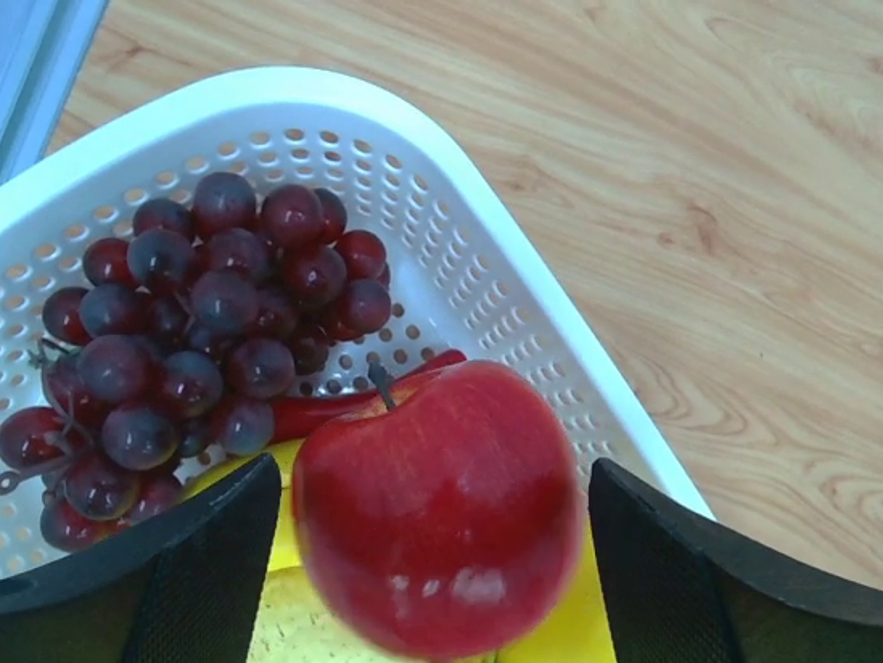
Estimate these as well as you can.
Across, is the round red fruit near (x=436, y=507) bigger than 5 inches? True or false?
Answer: false
